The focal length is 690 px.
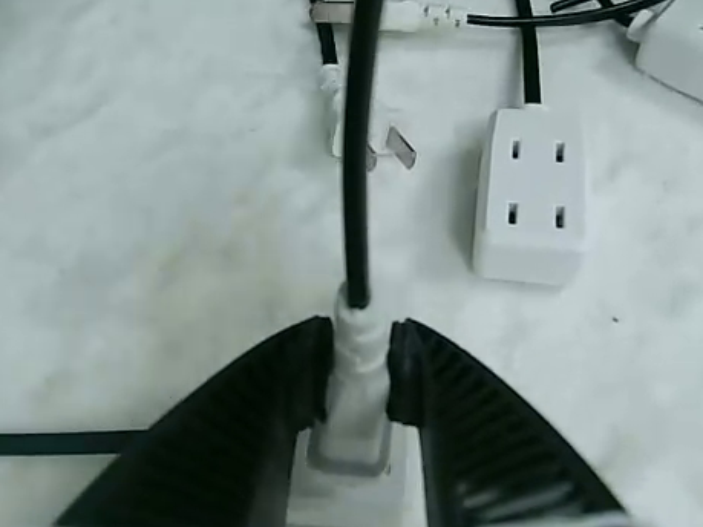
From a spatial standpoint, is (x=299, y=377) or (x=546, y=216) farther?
(x=546, y=216)

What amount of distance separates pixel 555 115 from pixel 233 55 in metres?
0.12

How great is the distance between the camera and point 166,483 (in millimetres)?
90

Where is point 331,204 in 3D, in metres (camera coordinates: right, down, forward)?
(-0.006, -0.018, 0.214)

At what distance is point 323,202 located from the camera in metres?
0.21

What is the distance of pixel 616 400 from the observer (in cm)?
17.4

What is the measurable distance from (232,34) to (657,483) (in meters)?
0.20

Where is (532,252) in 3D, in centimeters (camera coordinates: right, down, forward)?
(4.8, -0.3, 18.5)

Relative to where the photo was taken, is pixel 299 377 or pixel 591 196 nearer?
pixel 299 377

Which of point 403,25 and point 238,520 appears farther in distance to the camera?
point 403,25

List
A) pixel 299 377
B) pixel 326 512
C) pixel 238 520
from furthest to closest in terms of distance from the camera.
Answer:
1. pixel 326 512
2. pixel 299 377
3. pixel 238 520

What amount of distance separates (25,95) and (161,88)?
4.7 centimetres

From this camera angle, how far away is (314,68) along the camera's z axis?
0.25 meters

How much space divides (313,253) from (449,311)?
4.4 centimetres

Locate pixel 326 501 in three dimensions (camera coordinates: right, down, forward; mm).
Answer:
(-5, 53, 158)

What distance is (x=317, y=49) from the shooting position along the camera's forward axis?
25.0 centimetres

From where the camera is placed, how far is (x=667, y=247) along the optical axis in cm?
19.5

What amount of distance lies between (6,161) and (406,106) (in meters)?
0.13

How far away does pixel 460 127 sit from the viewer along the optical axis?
222 millimetres

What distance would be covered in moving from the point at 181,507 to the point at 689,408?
5.34 inches

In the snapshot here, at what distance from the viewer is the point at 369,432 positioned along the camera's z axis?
0.13m

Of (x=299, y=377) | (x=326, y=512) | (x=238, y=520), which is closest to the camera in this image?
(x=238, y=520)

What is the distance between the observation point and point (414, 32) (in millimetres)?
246
